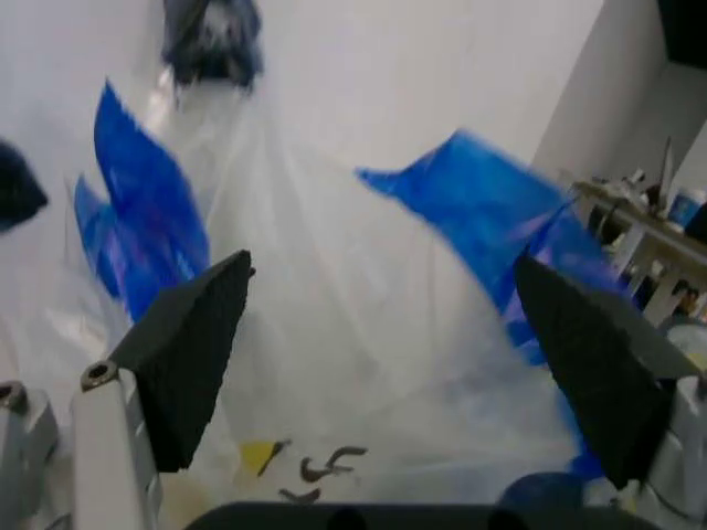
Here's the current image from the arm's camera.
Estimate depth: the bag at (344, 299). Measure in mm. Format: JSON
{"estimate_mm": 415}
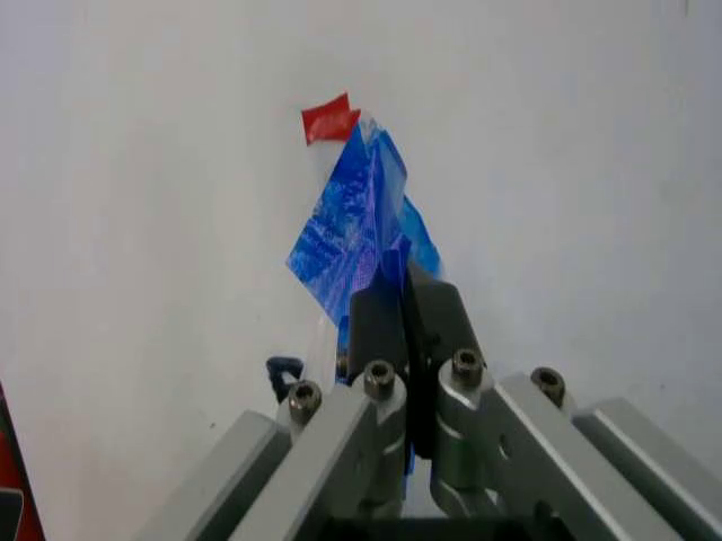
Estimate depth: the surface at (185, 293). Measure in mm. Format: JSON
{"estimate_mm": 461}
